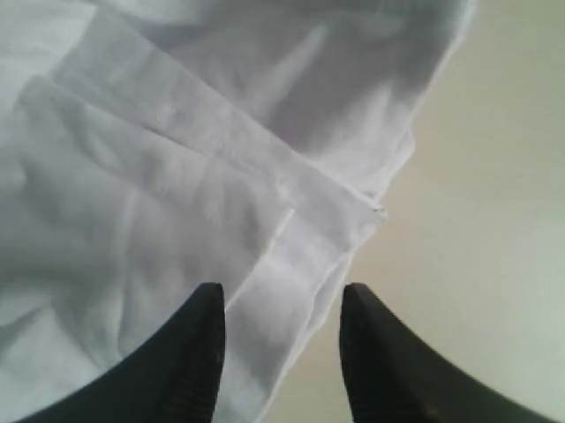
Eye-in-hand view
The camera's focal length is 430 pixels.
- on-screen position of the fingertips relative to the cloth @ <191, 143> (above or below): below
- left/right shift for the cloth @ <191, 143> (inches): left: 1.3
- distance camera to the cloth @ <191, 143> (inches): 6.3
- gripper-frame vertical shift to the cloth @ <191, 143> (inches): up: 1.4
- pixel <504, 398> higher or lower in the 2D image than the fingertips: lower
